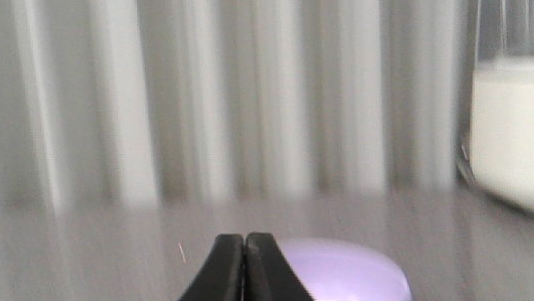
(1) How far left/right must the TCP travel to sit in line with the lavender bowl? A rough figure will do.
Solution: 0.09 metres right
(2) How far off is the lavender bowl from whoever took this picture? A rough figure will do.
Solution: about 0.40 metres
